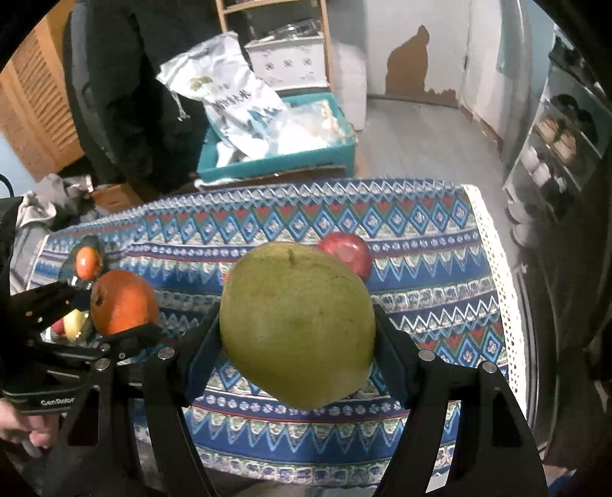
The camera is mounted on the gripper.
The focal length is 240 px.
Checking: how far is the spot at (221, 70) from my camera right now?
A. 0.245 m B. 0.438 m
B
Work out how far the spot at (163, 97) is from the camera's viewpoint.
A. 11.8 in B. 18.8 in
B
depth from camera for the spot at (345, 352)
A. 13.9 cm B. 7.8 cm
B
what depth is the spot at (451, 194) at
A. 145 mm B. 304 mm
B
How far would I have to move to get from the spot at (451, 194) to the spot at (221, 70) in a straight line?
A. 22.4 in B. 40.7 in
A
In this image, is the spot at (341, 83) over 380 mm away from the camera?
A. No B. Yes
B
